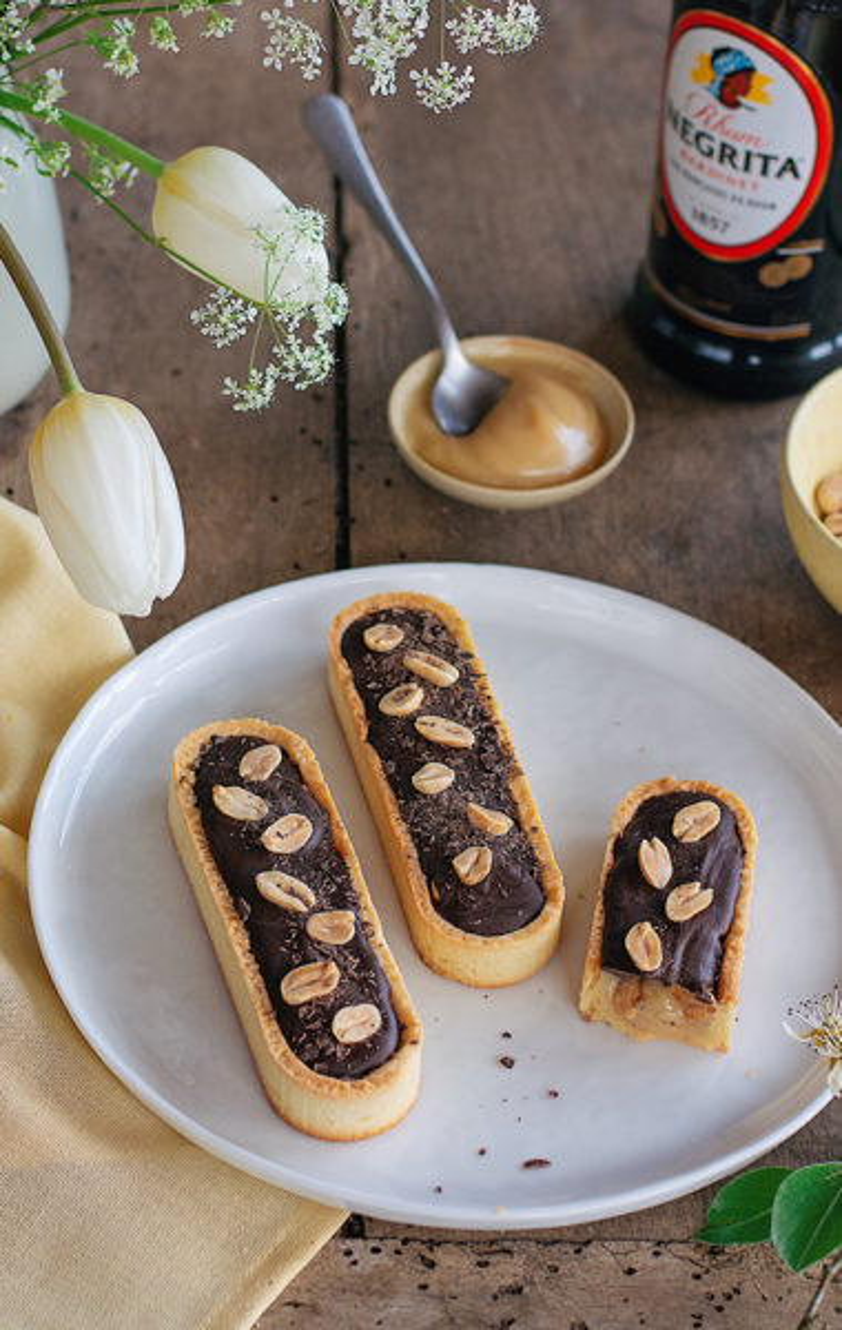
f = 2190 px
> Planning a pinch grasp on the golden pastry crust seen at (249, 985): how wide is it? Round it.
4 cm
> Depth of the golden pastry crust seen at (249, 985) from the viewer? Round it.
54 cm
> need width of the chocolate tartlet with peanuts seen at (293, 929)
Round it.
4 cm
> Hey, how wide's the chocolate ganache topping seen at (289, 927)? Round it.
3 cm
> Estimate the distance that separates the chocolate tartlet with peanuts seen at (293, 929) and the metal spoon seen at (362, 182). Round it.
28 cm
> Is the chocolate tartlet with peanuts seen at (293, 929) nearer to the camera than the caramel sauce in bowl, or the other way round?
the chocolate tartlet with peanuts
